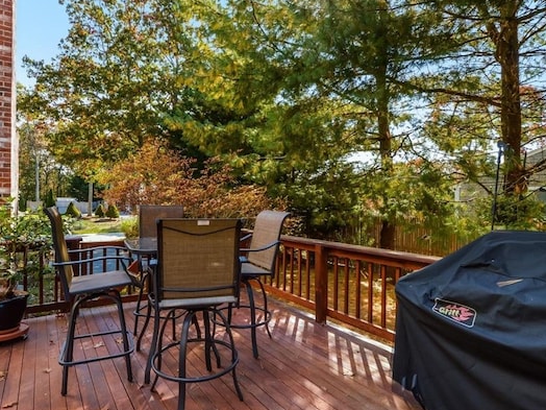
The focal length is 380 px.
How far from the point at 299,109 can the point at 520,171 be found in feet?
9.45

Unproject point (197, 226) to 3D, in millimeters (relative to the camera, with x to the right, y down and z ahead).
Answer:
(-444, 128, 2213)

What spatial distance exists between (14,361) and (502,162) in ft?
17.6

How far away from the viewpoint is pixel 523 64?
4.72 m

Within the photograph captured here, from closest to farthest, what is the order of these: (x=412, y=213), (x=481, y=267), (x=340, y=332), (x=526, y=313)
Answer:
(x=526, y=313), (x=481, y=267), (x=340, y=332), (x=412, y=213)

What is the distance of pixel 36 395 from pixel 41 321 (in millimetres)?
1646

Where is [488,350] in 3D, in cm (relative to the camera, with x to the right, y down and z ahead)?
(92, 62, 170)

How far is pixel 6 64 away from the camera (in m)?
4.53

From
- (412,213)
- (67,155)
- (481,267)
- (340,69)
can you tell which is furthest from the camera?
(67,155)

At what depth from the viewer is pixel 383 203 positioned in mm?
6814

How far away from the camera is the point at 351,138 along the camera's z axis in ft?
20.4

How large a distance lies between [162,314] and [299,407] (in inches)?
88.0

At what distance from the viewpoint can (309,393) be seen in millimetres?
2483

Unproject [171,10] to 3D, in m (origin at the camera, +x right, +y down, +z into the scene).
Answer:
(-2.97, -5.66, 11.01)

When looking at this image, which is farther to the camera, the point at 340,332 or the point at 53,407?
the point at 340,332

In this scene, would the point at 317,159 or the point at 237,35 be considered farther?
the point at 317,159

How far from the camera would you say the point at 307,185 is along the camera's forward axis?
8.49 m

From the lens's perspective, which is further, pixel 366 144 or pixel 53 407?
pixel 366 144

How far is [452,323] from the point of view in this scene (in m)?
1.85

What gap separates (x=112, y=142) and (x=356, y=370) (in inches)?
439

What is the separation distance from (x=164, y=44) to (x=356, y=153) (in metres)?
7.99

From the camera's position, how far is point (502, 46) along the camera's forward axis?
4.79 metres

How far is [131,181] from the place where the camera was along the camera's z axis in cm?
733
